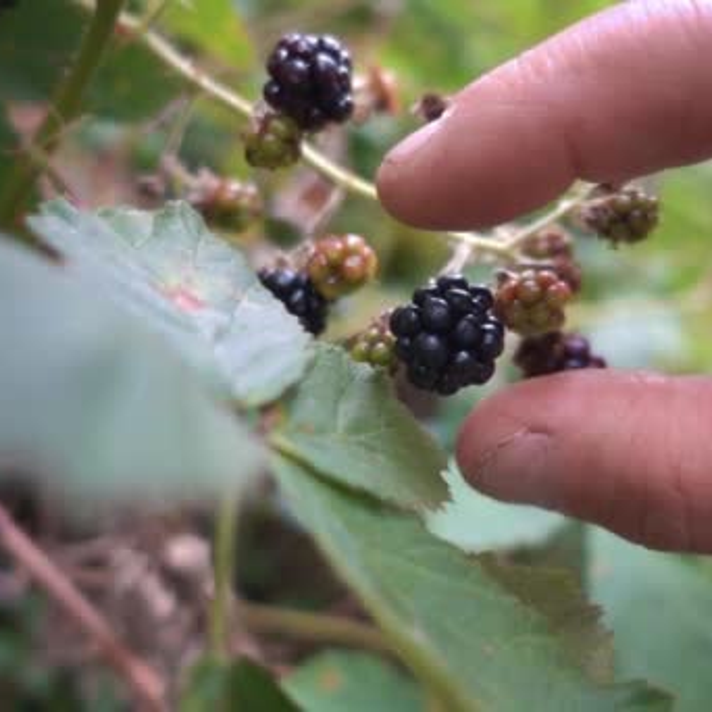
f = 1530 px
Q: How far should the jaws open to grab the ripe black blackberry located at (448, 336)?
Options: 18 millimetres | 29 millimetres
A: 18 millimetres
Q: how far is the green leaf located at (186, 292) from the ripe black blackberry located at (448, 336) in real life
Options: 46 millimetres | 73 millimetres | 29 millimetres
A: 46 millimetres
